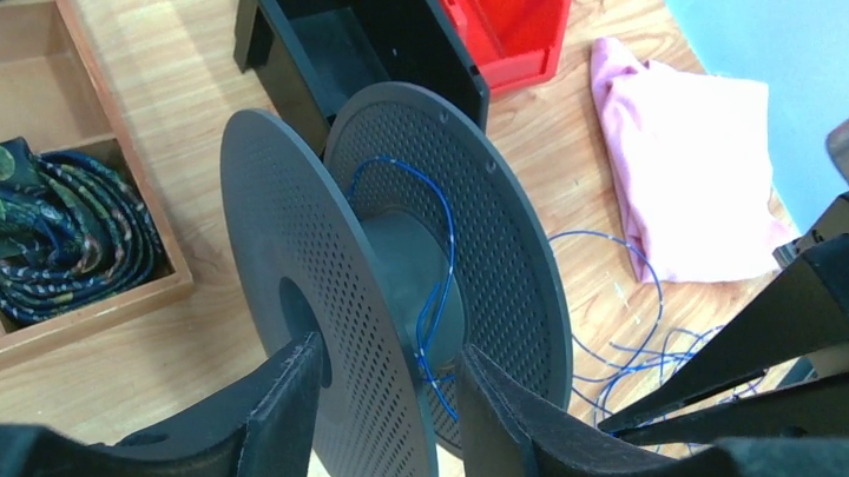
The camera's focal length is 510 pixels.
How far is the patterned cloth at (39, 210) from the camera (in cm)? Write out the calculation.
True size ≈ 8.2 cm
Opposite edges: (14, 139), (75, 307)
Size in pixels = sqrt((75 - 14)^2 + (307 - 139)^2) = 179 px
Depth = focal length * true size / size in pixels = 510 * 8.2 / 179 = 23.4 cm
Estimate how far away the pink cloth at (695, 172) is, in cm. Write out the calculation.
True size ≈ 21.3 cm
Opposite edges: (676, 70), (717, 281)
Size in pixels = sqrt((717 - 676)^2 + (281 - 70)^2) = 215 px
Depth = focal length * true size / size in pixels = 510 * 21.3 / 215 = 50.5 cm
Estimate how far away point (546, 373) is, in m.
0.193
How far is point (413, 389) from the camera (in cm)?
15.1
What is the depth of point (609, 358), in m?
0.432
